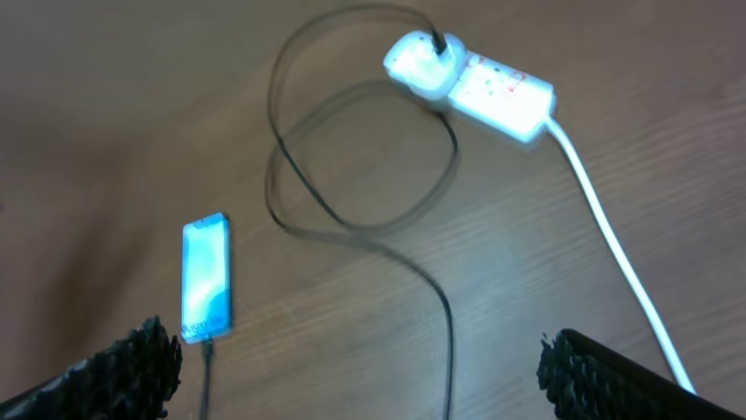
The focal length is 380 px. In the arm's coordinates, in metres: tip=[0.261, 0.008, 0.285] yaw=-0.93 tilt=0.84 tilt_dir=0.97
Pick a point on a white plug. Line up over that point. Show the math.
White plug: pixel (457, 79)
Spot straight below the gripper: (478, 348)
Offset right in the picture ≈ 0.006 m, after correcting for the viewing angle (in raw pixels, the point is left of the landing spot)
Offset up in the picture ≈ 0.282 m
Picture right, in the arm's axes = (cos(yaw), sin(yaw)) = (cos(-0.93), sin(-0.93)) = (0.598, -0.802)
Picture up, in the arm's axes = (-sin(yaw), cos(yaw)) = (0.802, 0.598)
Move = offset right × picture right + offset up × picture up = 0.006 × (0.598, -0.802) + 0.282 × (0.802, 0.598) = (0.230, 0.164) m
New position = tip + move = (0.261, 0.008) + (0.230, 0.164) = (0.491, 0.172) m
Distance to move = √(0.230² + 0.164²) = 0.282 m
Already lined up (within 0.02 m)? 0.282 ≥ 0.02, so no
